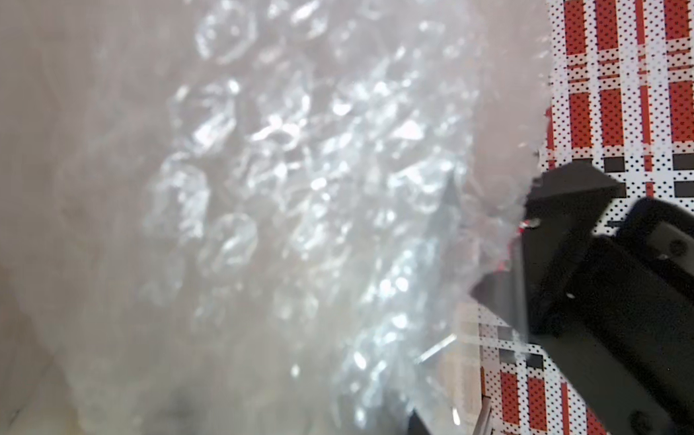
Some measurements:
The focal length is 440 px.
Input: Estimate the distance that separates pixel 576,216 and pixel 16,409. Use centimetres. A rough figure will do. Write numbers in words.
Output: nineteen centimetres
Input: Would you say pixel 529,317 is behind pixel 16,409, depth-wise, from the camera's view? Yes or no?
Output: yes
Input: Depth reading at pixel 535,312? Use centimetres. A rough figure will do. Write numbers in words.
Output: twenty-one centimetres
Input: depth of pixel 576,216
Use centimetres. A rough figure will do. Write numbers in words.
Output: eighteen centimetres
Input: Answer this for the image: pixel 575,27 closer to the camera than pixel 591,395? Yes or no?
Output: no
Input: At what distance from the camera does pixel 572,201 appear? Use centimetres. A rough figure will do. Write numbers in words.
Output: eighteen centimetres
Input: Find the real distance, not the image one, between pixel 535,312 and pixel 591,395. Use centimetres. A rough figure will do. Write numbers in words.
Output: three centimetres
